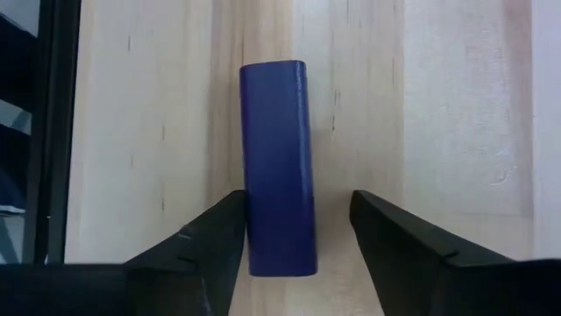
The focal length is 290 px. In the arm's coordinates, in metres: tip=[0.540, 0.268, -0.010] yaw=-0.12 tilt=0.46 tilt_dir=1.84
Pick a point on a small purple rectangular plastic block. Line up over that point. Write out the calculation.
Small purple rectangular plastic block: pixel (278, 167)
Going straight down, the gripper lands at: (306, 204)
Gap right in the image ≈ -0.006 m
Gap up in the image ≈ 0.013 m
Image right, in the arm's axes = (cos(yaw), sin(yaw)) = (cos(-0.12), sin(-0.12)) = (0.993, -0.120)
Image up, in the arm's axes = (-sin(yaw), cos(yaw)) = (0.120, 0.993)
Move = gap right × image right + gap up × image up = -0.006 × (0.993, -0.120) + 0.013 × (0.120, 0.993) = (-0.004, 0.014) m
Target = tip + move = (0.540, 0.268) + (-0.004, 0.014) = (0.536, 0.282) m
Distance to move = √((-0.004)² + 0.014²) = 0.015 m
Already lined up (within 0.02 m)? 0.015 < 0.02, so yes
